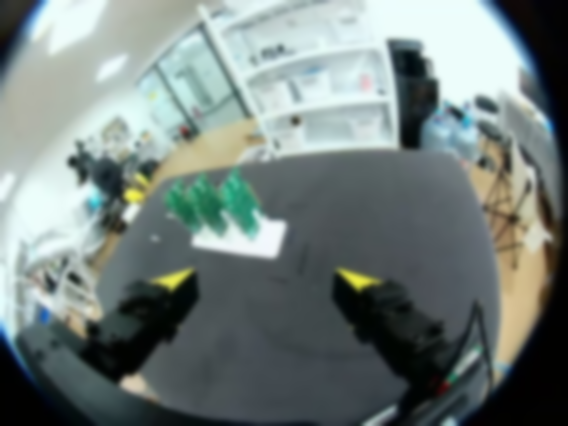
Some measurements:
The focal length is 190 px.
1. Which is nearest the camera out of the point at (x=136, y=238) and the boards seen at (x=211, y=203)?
The boards seen at (x=211, y=203).
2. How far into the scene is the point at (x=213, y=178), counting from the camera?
609 millimeters.
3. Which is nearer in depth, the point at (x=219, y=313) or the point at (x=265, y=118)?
The point at (x=219, y=313).
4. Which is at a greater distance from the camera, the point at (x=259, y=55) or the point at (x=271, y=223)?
The point at (x=259, y=55).
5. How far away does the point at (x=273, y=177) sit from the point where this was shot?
485 millimeters.
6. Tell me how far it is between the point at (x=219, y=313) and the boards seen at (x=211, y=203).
202 millimeters.
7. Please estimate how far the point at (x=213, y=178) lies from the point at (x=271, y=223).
330 millimeters.
